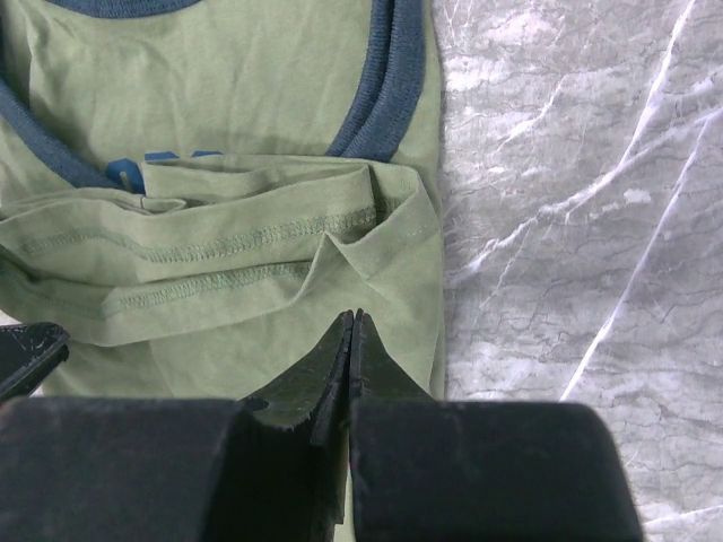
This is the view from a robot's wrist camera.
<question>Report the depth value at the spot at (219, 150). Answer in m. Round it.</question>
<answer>It's roughly 0.20 m from the lens.</answer>
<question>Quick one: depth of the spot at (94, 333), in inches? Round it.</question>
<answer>Roughly 9 in from the viewpoint.</answer>
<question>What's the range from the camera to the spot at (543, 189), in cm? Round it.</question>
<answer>The camera is 17 cm from the spot at (543, 189).</answer>
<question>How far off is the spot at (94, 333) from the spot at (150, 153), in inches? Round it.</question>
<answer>Just about 4 in.</answer>
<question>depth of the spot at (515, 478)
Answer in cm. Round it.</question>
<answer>Close to 3 cm.</answer>
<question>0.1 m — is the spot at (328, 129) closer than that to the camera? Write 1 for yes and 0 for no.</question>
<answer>0</answer>
